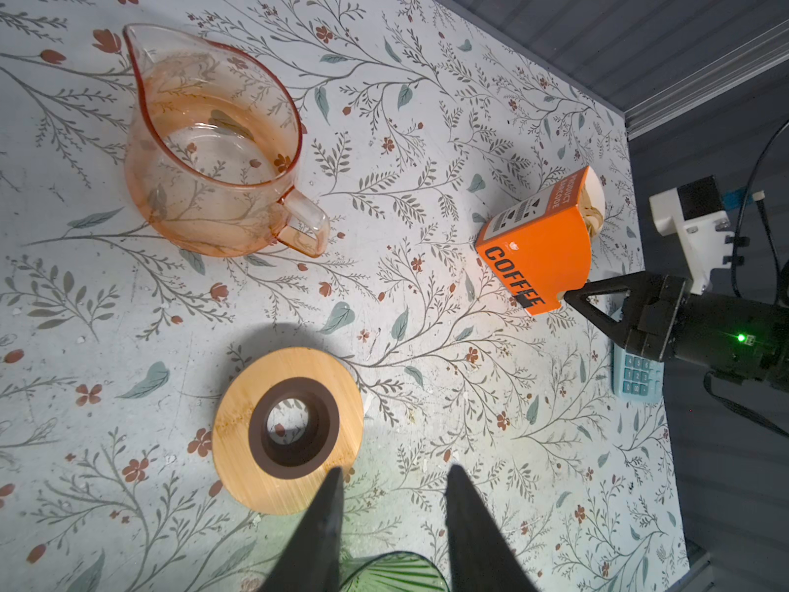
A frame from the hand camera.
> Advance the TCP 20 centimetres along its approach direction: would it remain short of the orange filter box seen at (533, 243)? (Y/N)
Y
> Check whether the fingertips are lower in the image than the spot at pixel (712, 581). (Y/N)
N
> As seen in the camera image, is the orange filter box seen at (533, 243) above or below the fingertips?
above
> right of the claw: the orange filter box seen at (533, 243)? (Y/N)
Y
